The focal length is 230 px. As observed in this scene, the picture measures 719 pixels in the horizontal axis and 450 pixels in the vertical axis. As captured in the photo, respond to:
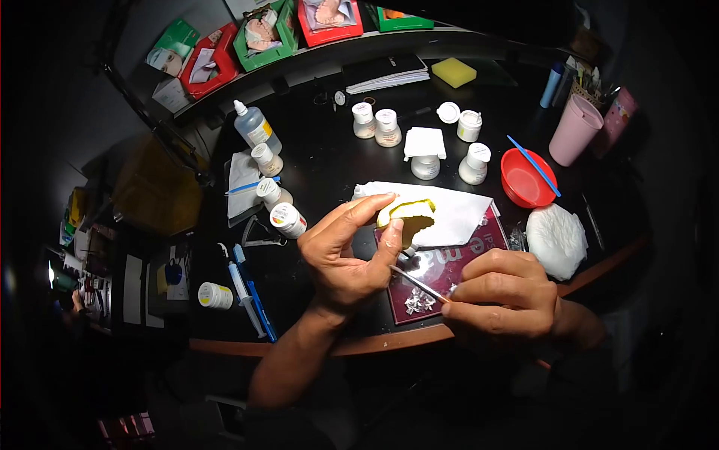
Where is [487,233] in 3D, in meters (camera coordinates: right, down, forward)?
(0.197, 0.001, 0.316)

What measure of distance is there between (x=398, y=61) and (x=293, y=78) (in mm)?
303

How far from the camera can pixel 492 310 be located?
0.420 ft

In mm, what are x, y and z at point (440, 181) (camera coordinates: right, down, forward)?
(139, -88, 376)

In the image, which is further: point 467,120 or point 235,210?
point 235,210

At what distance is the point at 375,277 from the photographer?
19.8cm

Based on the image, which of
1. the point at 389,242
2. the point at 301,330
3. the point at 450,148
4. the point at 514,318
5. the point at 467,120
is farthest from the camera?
the point at 450,148

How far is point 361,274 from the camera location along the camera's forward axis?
0.663 ft

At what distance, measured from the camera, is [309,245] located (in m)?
0.191

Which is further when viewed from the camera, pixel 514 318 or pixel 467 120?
pixel 467 120

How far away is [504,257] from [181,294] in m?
0.884

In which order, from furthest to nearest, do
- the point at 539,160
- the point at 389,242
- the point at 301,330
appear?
the point at 539,160
the point at 301,330
the point at 389,242

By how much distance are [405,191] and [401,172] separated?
9.8cm

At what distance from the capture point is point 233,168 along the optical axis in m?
0.461

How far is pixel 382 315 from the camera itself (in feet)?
1.011

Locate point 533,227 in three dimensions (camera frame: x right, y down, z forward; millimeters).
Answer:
(266, -8, 278)

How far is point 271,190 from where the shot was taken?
13.70 inches

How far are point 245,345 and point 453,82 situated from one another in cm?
69.7

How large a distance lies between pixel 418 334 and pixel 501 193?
0.266 m

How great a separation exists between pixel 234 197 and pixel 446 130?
45.5 cm

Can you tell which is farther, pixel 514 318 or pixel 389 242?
pixel 389 242

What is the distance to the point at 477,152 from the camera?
307mm

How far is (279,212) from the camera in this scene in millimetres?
336
